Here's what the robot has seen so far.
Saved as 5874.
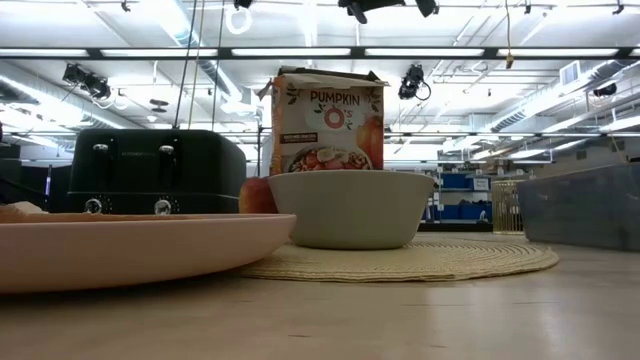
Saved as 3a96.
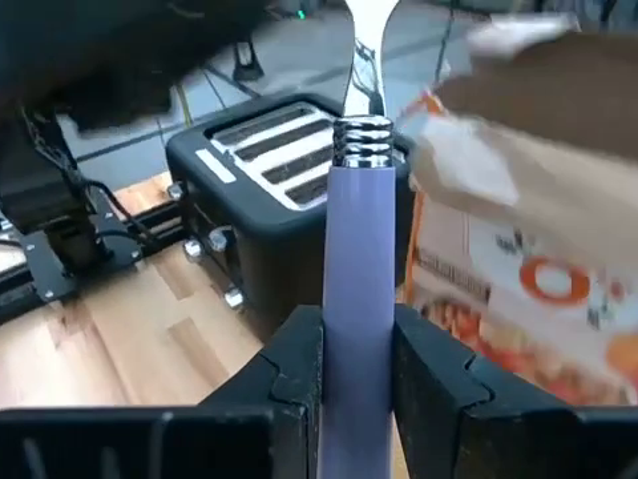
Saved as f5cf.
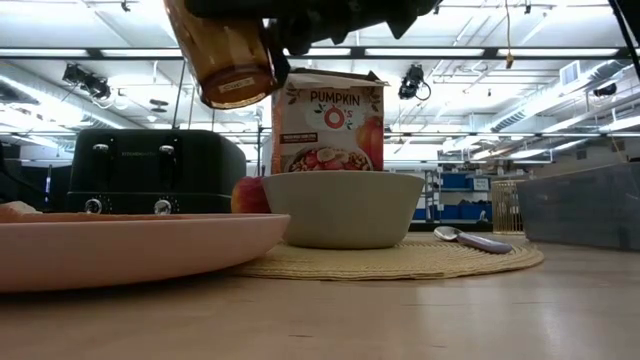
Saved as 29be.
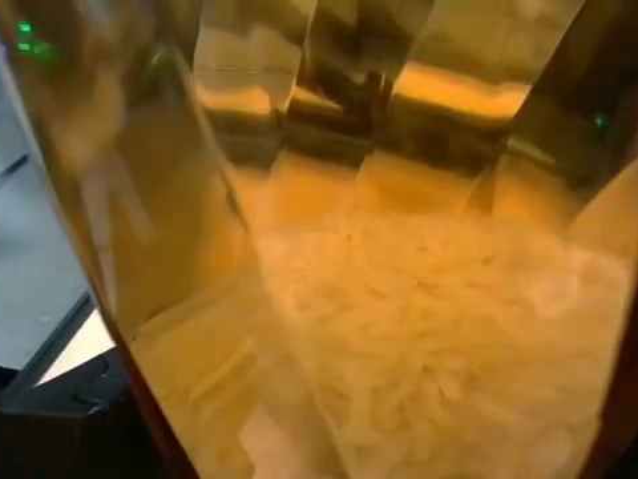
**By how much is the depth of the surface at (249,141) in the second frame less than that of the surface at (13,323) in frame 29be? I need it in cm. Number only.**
84.8

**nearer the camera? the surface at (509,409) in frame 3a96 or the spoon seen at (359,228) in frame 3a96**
surface at (509,409) in frame 3a96

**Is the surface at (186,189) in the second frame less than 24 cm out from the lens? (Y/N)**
N

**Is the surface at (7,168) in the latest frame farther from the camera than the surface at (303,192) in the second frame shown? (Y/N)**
Y

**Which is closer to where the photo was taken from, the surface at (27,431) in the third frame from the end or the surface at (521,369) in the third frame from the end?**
surface at (27,431) in the third frame from the end

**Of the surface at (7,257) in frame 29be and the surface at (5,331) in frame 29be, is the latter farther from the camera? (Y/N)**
N

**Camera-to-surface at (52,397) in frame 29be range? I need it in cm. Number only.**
6.0

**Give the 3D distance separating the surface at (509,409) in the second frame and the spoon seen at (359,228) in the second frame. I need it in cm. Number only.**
4.5

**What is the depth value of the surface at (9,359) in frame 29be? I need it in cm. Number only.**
126.5

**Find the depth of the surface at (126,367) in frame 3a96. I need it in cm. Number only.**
46.4

